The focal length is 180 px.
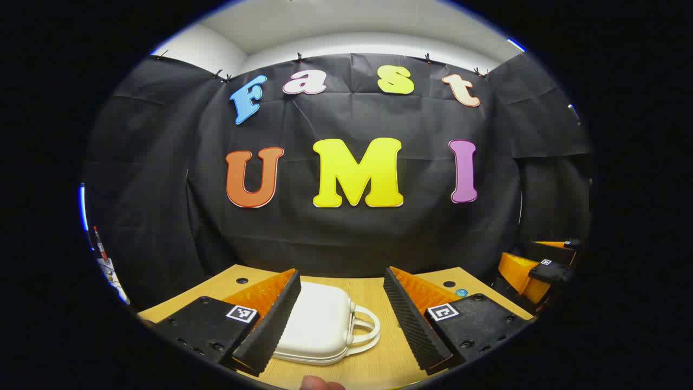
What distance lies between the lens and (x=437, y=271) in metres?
0.60

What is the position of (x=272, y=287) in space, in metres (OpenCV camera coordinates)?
(-0.053, 0.074, 0.103)

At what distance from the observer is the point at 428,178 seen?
1.978 feet

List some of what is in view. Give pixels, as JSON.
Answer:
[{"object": "closed white hard-shell suitcase", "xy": [319, 324]}]

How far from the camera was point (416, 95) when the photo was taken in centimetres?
62.2

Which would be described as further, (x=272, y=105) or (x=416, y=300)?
(x=272, y=105)

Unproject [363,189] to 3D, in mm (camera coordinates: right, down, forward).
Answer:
(67, -32, 616)

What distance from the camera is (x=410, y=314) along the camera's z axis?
71mm

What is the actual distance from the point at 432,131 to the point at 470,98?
0.46 metres

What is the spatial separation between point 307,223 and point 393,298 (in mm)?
559

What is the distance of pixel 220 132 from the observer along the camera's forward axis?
67.0cm

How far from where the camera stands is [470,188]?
593mm

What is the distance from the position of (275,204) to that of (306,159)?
0.24m

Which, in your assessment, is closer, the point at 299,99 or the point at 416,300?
the point at 416,300

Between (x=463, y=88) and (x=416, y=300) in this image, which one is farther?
(x=463, y=88)

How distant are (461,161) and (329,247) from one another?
669 mm

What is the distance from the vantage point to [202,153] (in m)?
0.64

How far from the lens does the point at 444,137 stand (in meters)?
0.61
